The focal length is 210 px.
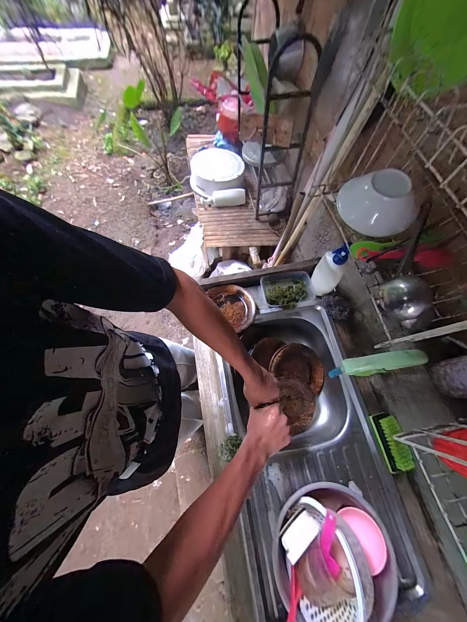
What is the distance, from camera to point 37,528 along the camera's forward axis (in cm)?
17.8

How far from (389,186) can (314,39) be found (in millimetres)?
747

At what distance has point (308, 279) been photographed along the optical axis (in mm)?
752

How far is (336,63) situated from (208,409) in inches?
37.15

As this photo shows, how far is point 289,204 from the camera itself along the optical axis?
3.571 ft

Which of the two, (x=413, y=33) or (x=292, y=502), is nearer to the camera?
(x=413, y=33)

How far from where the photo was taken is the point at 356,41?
1.533 ft

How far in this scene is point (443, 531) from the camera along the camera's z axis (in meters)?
0.525

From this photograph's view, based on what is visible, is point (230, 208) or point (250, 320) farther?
point (230, 208)

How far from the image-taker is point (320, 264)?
26.46 inches

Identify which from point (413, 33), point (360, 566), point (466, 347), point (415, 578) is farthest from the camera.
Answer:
point (415, 578)

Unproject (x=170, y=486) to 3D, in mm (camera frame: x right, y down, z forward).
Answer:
(-364, 1008, 1230)

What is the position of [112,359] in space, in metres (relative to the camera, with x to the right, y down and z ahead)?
(-0.180, 0.073, 0.320)

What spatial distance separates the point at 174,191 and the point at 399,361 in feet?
7.971

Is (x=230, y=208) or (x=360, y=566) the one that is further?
(x=230, y=208)

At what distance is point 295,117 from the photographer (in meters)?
0.837

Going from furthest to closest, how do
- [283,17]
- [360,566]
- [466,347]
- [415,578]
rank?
1. [283,17]
2. [415,578]
3. [466,347]
4. [360,566]

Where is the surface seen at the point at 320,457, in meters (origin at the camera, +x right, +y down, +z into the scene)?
(0.234, 0.395, 0.578)

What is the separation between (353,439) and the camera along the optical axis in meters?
0.593

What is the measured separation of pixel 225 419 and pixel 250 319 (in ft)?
0.971

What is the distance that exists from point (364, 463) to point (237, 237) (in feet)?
3.341

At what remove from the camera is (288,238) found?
80.4 cm

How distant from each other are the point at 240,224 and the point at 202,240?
0.744 feet
